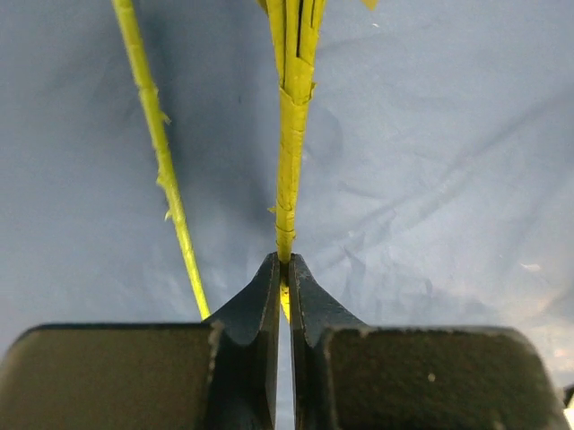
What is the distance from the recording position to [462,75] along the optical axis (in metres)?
0.114

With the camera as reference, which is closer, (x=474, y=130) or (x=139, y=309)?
(x=474, y=130)

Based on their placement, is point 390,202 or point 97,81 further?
point 390,202

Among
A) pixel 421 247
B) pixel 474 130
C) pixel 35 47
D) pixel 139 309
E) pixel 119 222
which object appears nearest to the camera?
pixel 35 47

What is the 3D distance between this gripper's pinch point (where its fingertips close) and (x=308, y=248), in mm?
22

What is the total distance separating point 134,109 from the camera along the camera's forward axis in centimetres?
11.5

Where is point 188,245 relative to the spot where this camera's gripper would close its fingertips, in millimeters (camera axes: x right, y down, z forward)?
(-43, -6, 9)

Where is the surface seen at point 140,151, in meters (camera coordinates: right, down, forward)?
(-0.054, -0.025, 0.126)

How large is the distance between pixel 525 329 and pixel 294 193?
213 millimetres

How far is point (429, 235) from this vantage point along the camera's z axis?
0.165 metres

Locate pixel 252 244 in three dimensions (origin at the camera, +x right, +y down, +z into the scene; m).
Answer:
(-0.017, 0.011, 0.164)

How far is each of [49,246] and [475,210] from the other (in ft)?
0.630

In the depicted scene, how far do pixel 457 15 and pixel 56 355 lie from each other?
0.122m

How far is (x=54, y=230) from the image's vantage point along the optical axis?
150 millimetres

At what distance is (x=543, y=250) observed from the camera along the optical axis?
177mm

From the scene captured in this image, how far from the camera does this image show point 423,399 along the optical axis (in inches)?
1.16

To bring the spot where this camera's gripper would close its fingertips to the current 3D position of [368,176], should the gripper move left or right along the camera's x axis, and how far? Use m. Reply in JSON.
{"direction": "right", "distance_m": 0.033}

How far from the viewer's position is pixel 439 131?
0.128 m

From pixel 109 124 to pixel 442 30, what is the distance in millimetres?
110

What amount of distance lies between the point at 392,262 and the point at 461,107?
83 millimetres

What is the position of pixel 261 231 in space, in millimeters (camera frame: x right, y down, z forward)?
(-13, 5, 159)

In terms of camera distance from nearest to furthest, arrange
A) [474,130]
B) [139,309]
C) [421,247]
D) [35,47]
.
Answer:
[35,47] → [474,130] → [421,247] → [139,309]

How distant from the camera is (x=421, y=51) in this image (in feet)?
0.354

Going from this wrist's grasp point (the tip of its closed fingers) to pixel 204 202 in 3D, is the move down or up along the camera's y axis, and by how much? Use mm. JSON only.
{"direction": "up", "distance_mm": 25}

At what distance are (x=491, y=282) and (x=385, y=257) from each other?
0.227 ft

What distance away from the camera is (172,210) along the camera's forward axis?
14.2 cm

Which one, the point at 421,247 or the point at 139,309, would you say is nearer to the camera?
the point at 421,247
